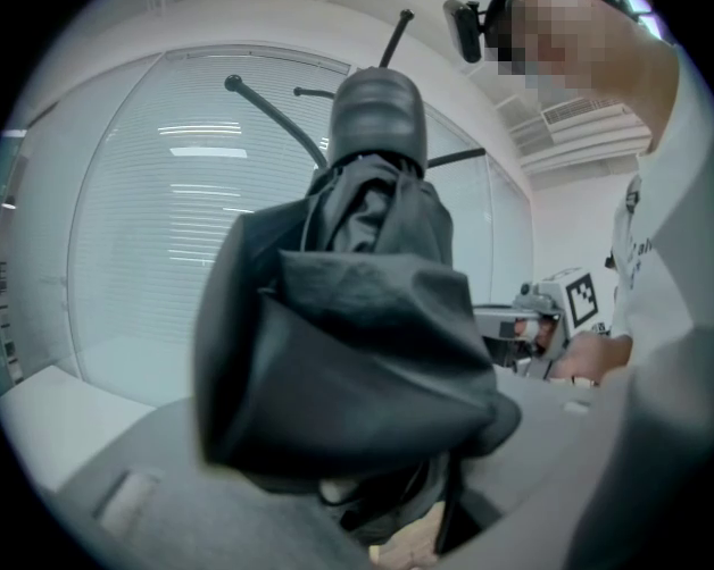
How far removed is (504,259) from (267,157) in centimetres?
178.3

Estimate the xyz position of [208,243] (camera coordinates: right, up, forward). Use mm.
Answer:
(-479, 132, 449)

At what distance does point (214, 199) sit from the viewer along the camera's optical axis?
44.4cm

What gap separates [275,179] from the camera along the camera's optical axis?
1.682ft

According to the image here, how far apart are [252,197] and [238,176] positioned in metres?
0.100

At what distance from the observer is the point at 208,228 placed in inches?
17.51

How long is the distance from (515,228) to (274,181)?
7.064ft

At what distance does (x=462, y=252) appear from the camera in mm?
954

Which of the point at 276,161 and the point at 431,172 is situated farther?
the point at 431,172

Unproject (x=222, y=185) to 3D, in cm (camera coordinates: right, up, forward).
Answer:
(-46.0, 33.5, 44.8)

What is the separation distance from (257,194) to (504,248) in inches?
70.38

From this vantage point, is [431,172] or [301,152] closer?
[301,152]

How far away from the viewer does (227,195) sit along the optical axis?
459mm

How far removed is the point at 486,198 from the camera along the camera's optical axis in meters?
1.090

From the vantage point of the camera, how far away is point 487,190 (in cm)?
110.5

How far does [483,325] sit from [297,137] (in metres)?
0.325

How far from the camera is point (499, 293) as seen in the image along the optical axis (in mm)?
1176

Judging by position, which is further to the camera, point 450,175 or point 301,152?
point 450,175

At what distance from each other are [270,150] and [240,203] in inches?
9.20

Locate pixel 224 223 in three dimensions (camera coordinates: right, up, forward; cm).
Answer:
(-43.2, 20.0, 46.3)

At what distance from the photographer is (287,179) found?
52.7 cm
